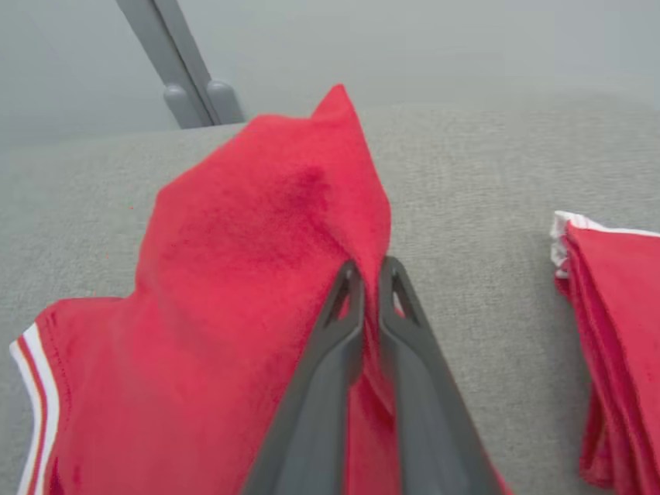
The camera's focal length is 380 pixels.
> Taking depth into account, what's the distance between the spot at (x=472, y=234) and the spot at (x=617, y=44)?
[A] 12.7 centimeters
[B] 6.3 centimeters
[C] 25.7 centimeters
[D] 51.8 centimeters
D
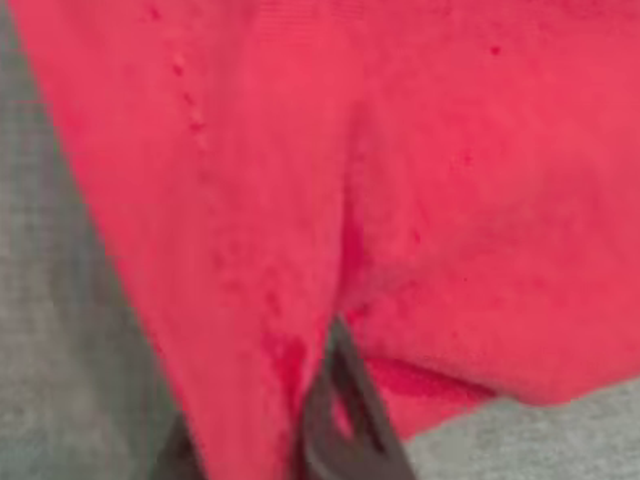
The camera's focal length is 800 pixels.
> Taking depth into account, what's the distance between the spot at (x=8, y=291) and the spot at (x=430, y=403)?
[A] 5.8 centimeters
[B] 11.6 centimeters
A
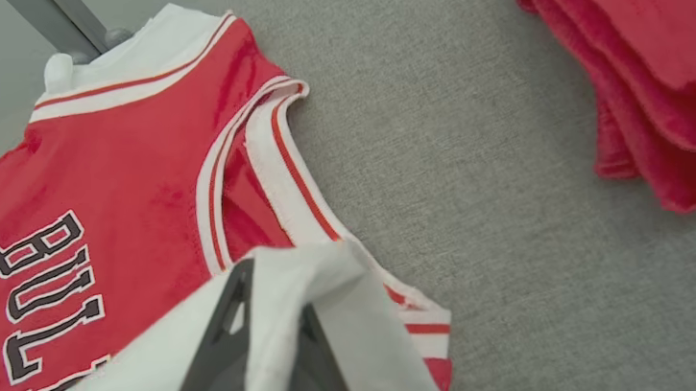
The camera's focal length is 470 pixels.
> Taking depth into account, what's the distance between the spot at (x=1, y=175) and the spot at (x=36, y=178)?
[A] 1.7 centimeters
[B] 5.3 centimeters
[C] 9.2 centimeters
[D] 3.0 centimeters
B
